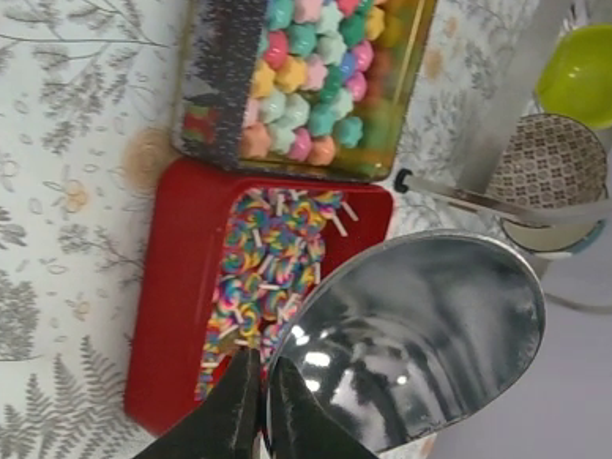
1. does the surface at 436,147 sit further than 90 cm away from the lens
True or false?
false
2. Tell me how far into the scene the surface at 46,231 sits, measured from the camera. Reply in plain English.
In this image, the depth of the surface at 46,231 is roughly 31.5 cm.
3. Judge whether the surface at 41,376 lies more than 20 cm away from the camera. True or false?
true
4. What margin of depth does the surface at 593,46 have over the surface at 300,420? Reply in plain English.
With the surface at 300,420 set to zero depth, the surface at 593,46 sits at 58.8 cm.
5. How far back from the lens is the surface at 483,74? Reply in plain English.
From where the picture was taken, the surface at 483,74 is about 66.5 cm away.
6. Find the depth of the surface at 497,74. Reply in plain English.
Seen from the camera, the surface at 497,74 lies at a depth of 69.3 cm.
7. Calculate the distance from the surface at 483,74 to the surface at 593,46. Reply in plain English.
The surface at 483,74 and the surface at 593,46 sit about 12.6 cm from each other.
